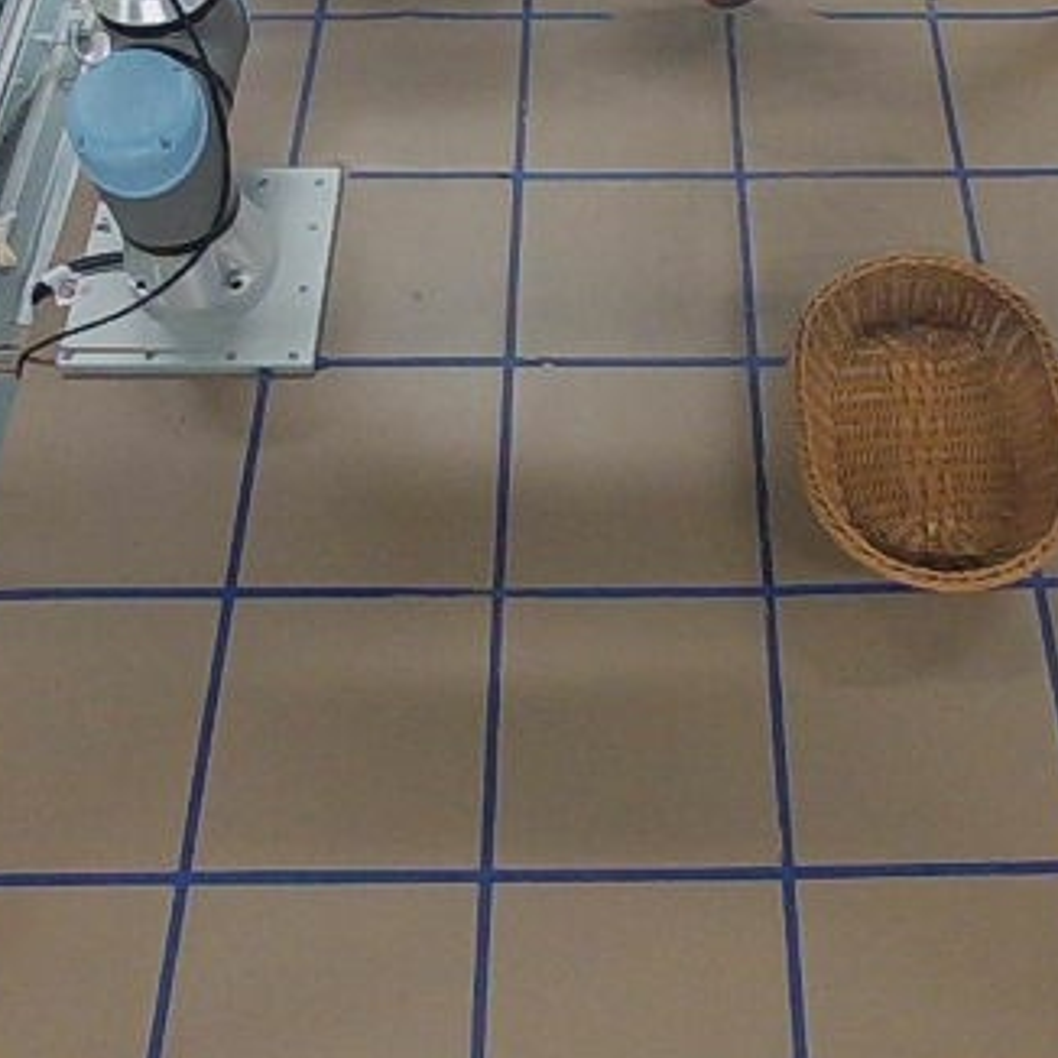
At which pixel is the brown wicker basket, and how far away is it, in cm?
(939, 420), 112.2 cm
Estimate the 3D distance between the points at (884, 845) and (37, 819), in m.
0.684
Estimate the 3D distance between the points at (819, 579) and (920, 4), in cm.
75.5
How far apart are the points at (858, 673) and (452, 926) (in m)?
0.390
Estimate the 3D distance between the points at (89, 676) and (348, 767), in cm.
24.3
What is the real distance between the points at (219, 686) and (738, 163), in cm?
74.8
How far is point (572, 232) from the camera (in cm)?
126.5
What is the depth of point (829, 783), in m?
0.980
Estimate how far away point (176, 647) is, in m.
1.040
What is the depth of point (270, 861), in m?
0.954
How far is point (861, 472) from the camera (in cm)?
110.5
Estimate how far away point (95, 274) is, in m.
1.219
